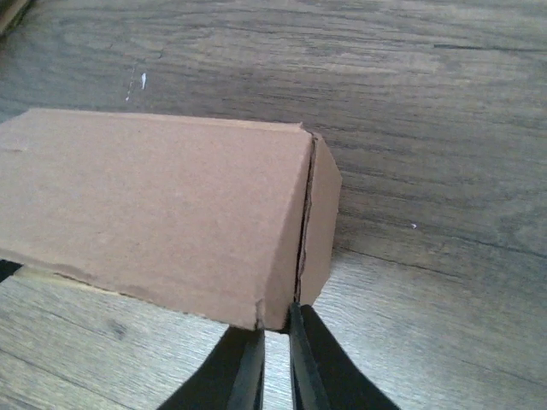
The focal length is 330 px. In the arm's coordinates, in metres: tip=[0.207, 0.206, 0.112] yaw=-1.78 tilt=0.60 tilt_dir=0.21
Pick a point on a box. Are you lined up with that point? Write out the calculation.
Box: pixel (203, 217)
Spot straight below the gripper: (324, 282)
Gap right in the image: about -0.011 m
Gap up in the image: about 0.029 m
Image right, in the arm's axes = (cos(yaw), sin(yaw)) = (cos(-1.78), sin(-1.78)) = (-0.208, -0.978)
Image up, in the arm's axes = (-sin(yaw), cos(yaw)) = (0.978, -0.208)
Move = gap right * image right + gap up * image up = -0.011 * (-0.208, -0.978) + 0.029 * (0.978, -0.208) = (0.031, 0.005) m
Target = tip + move = (0.207, 0.206) + (0.031, 0.005) = (0.238, 0.211) m
Length of the move = sqrt(0.031^2 + 0.005^2) = 0.031 m
Lined up (within 0.02 m)? 0.031 >= 0.02, so no
